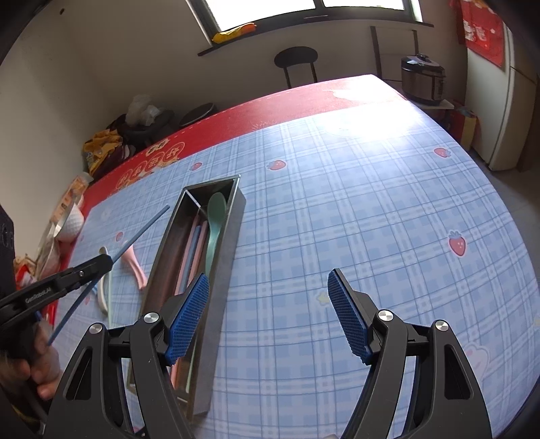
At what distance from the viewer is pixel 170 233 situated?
250 mm

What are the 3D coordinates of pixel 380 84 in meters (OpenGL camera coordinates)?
(0.293, 0.358, -0.386)

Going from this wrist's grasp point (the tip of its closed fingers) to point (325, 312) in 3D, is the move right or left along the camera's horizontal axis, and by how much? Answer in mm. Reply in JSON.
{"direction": "right", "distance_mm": 53}

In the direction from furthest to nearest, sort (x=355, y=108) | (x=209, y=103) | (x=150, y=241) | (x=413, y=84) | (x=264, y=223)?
(x=209, y=103) → (x=413, y=84) → (x=355, y=108) → (x=150, y=241) → (x=264, y=223)

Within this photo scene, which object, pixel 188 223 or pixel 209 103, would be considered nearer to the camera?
pixel 188 223

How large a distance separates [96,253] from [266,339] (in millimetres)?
448

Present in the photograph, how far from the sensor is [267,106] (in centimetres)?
46.4

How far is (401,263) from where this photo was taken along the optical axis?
0.561ft

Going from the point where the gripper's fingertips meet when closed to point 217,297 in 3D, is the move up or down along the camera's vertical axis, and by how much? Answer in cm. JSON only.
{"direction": "down", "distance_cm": 3.6}

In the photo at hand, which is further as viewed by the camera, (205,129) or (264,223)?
(205,129)

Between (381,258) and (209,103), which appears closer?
(381,258)

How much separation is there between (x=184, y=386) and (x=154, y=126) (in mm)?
1219

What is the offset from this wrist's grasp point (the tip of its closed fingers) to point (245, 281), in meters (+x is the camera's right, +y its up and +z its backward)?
(-0.024, -0.025, -0.090)

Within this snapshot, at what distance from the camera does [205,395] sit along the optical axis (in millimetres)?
139

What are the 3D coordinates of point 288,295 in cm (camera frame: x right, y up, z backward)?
(2.2, -7.0, -19.4)

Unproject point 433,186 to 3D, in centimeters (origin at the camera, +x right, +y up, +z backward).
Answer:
(21.2, 4.8, -19.9)

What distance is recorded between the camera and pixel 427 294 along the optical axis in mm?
144

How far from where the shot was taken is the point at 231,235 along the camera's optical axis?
0.770 feet

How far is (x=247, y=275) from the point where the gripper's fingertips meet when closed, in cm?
9.8

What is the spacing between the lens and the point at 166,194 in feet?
1.24

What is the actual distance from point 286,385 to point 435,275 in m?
0.17

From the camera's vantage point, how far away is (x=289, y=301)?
0.19 m

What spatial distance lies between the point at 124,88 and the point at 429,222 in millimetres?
1624

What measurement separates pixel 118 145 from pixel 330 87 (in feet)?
3.47

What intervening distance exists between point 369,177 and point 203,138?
0.40 meters

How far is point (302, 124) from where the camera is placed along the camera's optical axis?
0.36 meters

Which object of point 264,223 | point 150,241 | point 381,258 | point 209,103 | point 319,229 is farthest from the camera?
point 209,103
